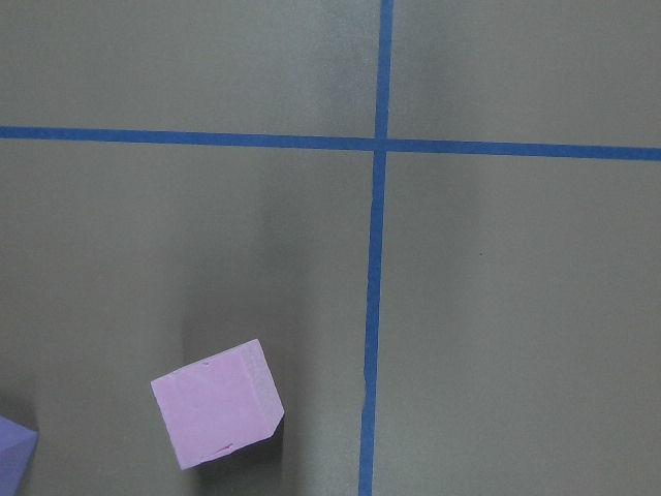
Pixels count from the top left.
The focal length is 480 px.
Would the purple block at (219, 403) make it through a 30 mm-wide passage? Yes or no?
No.

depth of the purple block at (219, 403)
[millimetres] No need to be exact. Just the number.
305

